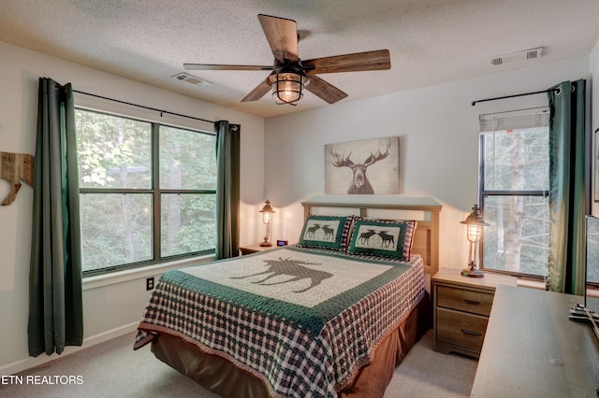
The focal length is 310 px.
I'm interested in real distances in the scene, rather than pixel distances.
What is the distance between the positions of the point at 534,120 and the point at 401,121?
1167 millimetres

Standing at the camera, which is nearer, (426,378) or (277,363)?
(277,363)

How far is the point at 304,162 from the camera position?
4.20m

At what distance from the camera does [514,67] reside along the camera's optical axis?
2732 mm

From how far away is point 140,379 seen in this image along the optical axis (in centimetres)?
227

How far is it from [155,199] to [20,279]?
1.27 meters

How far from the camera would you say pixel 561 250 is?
2430mm

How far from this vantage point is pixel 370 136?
12.0ft

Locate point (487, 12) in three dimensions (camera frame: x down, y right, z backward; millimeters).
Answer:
(-1126, 1131, -1896)

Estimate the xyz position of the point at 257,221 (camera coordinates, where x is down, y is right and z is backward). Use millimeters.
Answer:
(328, -596, -4504)

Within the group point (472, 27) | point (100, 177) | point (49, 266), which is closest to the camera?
point (472, 27)

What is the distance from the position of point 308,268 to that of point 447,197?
5.34 feet

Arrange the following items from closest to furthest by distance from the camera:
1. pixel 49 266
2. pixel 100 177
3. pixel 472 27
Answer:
pixel 472 27 < pixel 49 266 < pixel 100 177

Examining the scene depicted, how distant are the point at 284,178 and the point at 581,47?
322 centimetres

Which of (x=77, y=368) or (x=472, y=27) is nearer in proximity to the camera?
(x=472, y=27)

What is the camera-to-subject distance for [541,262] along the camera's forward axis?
9.02ft

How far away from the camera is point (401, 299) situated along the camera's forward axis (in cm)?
242

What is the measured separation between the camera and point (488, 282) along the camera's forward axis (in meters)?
2.56

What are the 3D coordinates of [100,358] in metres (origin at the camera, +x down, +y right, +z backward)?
(1.31, -1.63, -2.58)

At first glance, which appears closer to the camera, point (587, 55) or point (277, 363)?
point (277, 363)

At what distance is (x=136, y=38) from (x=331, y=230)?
2433 mm

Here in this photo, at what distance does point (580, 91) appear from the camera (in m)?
2.44

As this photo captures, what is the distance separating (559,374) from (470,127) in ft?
8.06
